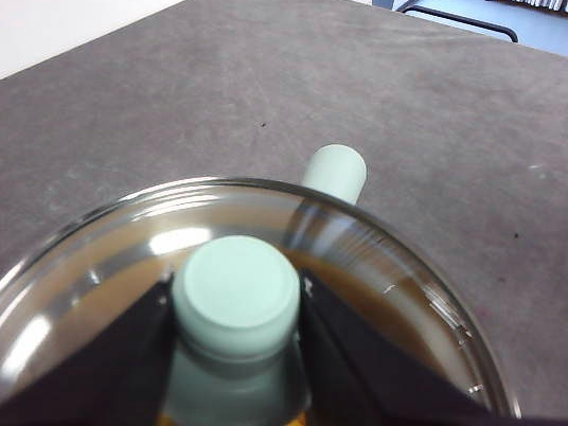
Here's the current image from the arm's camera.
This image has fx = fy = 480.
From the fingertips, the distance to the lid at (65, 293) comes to 7.4 cm.
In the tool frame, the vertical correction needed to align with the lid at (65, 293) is 2.6 cm down.
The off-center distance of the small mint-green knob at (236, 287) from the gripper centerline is 0.1 cm to the left.
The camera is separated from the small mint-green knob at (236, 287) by 10.4 cm.
